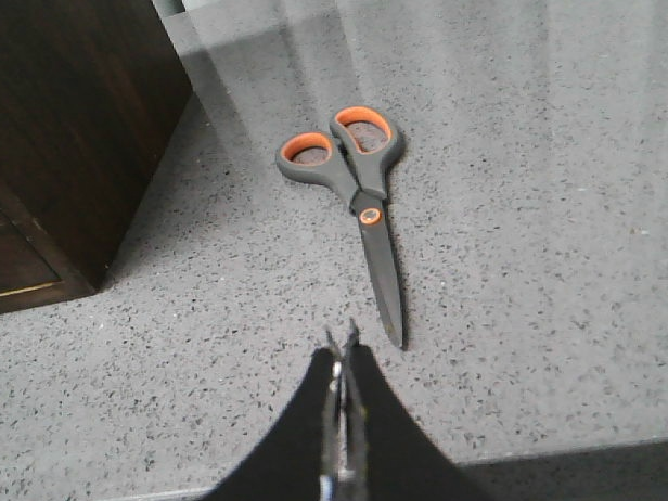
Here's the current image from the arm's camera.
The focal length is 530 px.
How far off is pixel column 629, row 145 from whoever took this picture? Reply in plain English.
Approximately 27 cm.
What's the depth of pixel column 425, row 174 in this frame? Reply in plain English.
Roughly 30 cm.
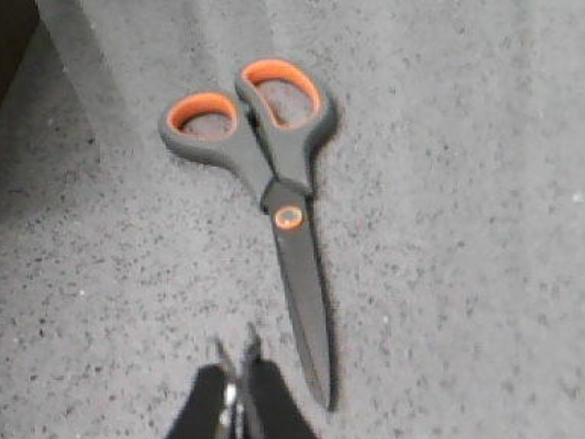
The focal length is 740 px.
How far off is pixel column 517, row 208 from whoever took this picture? Reply in plain English.
Approximately 28 cm.
What's the depth of pixel column 302, row 8 in this frame? Reply in plain English.
Roughly 43 cm.
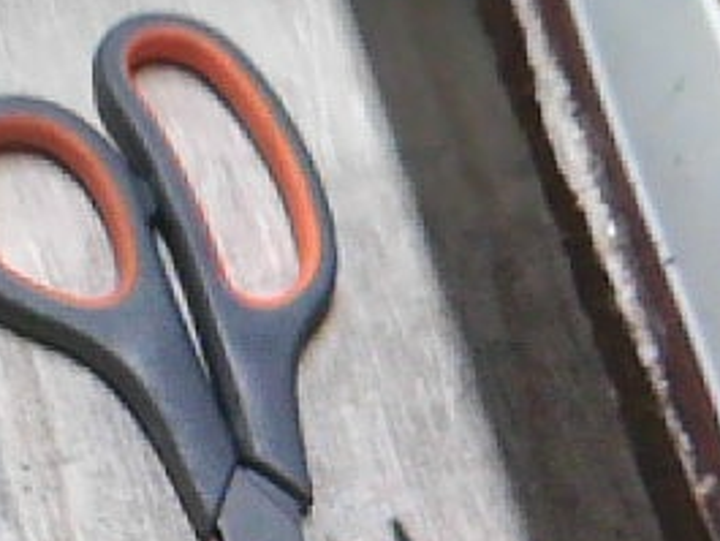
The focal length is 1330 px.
How far off is pixel column 368, row 512 from whoever took this picture? Reply in plain English.
Approximately 26 cm.
What's the depth of pixel column 63, row 232 in this frame? Reply in plain English.
Roughly 26 cm.
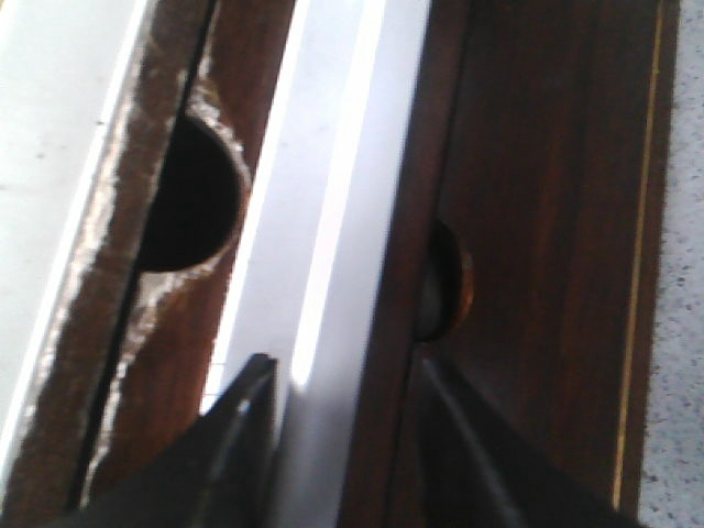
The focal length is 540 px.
How far off is pixel column 232, row 394 from whoever took this picture? Reply in plain English.
Approximately 9 cm.
What's the depth of pixel column 7, row 219 in this frame? Reply in plain English.
Roughly 12 cm.
